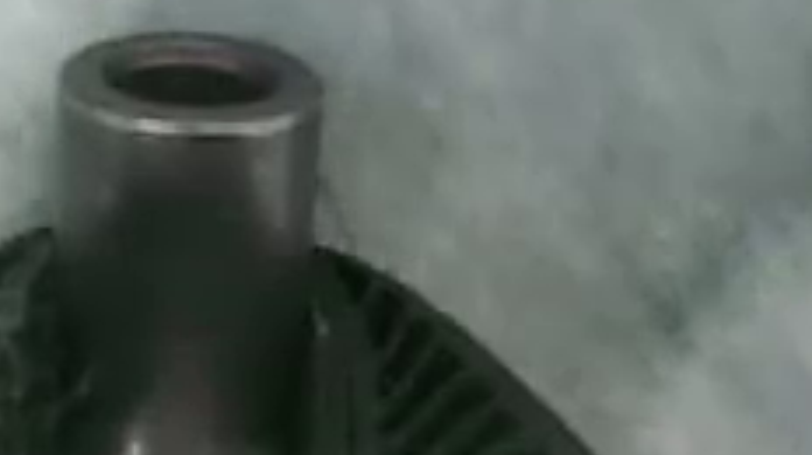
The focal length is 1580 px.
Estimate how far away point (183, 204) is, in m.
0.106
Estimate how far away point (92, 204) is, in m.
0.109
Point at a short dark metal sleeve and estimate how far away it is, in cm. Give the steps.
Pixel: (183, 246)
Edge pixels: (76, 299), (310, 306)
Size in the image = sqrt((310 - 76)^2 + (306 - 299)^2) = 234 px
True size ≈ 1.7 cm
Distance from the camera = focal length * true size / size in the image = 1580 * 1.7 / 234 = 11.5 cm
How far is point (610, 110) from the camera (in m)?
0.141
